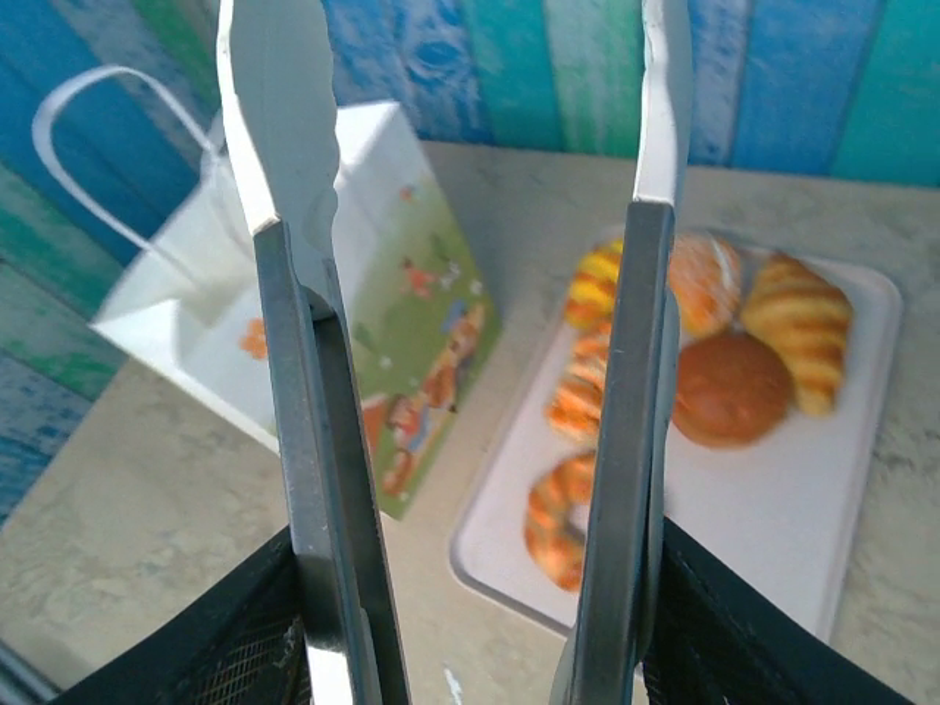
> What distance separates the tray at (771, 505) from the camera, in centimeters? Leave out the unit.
42.7
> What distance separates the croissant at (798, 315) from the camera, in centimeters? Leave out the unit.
45.2
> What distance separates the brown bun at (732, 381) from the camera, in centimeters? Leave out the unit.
43.6
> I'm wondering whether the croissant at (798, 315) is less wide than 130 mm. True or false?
true
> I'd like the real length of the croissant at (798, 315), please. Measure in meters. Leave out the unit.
0.113
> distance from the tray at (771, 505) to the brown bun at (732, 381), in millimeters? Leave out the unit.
97
